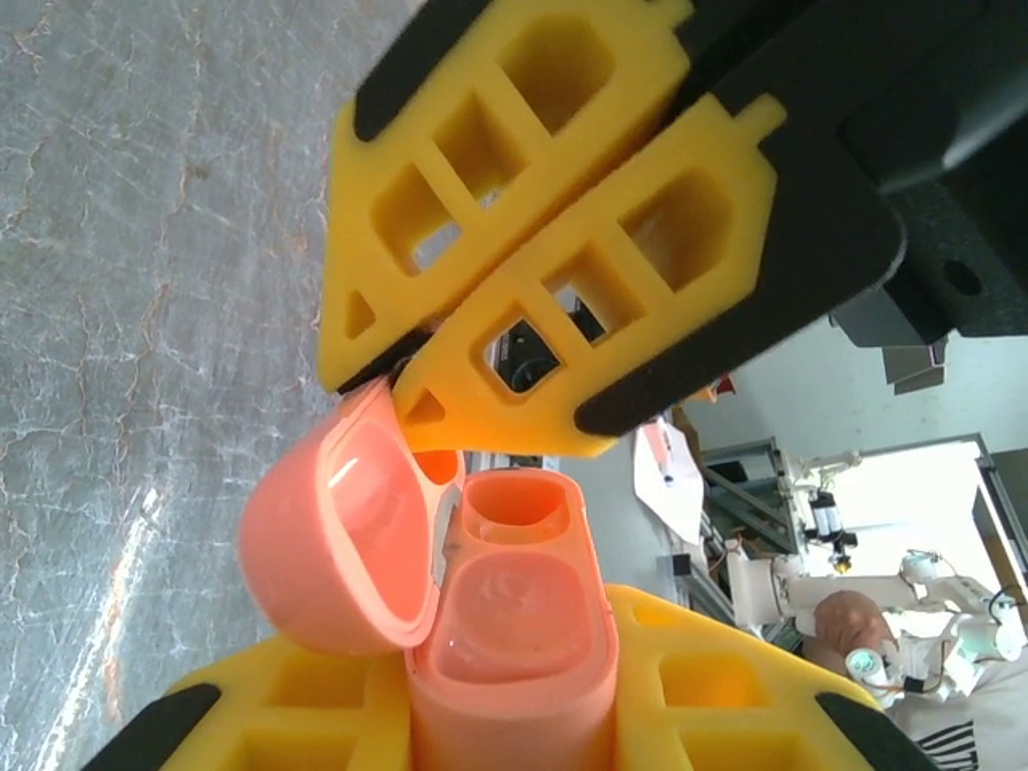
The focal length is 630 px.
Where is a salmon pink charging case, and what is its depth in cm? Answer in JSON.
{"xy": [514, 643], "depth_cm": 6.4}
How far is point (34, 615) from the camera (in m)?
0.195
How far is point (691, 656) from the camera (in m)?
0.068
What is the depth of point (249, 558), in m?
0.055
